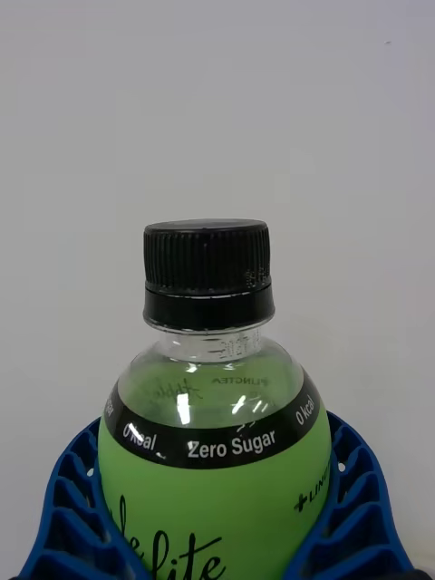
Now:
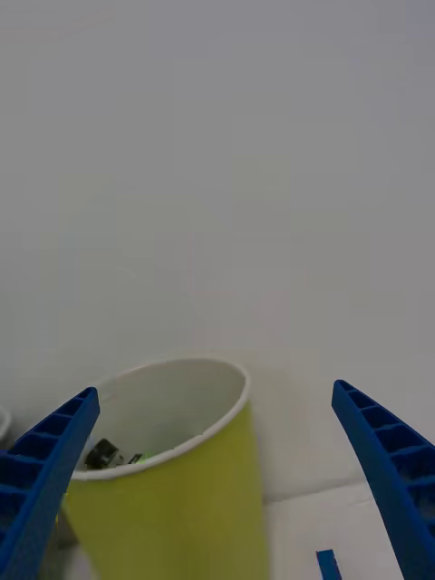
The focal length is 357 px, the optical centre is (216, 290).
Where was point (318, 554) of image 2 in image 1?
out of view
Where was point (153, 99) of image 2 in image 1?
[253, 139]
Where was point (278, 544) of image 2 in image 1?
out of view
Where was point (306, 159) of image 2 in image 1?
out of view
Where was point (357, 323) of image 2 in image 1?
out of view
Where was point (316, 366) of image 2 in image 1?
out of view
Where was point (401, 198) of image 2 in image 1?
out of view
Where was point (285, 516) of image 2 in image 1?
out of view
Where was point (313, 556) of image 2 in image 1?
out of view
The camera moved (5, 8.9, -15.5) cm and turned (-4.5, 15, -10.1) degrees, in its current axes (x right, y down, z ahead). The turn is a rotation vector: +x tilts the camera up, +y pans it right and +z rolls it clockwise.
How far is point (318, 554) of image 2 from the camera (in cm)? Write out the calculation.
Same point in image 1: out of view, so can't triangulate
Depth by eye: about 39.4 cm
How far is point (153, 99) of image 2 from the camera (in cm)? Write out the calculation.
Same point in image 1: (253, 139)
Lens distortion: small
Without the rotation = (253, 139) rotated by (4.5, -15, 10.1) degrees = (189, 106)
Shift in x = 189 - 153 = 36 px
Pixels from centre = 189 - 216 = -27 px
Depth = (focal length * move right - pixels from centre * move ahead) / shift = (357 * 5 - (-27) * (-15.5)) / 36 = (1785 - 418.5) / 36 = 1366.5 / 36 = 38.0 cm
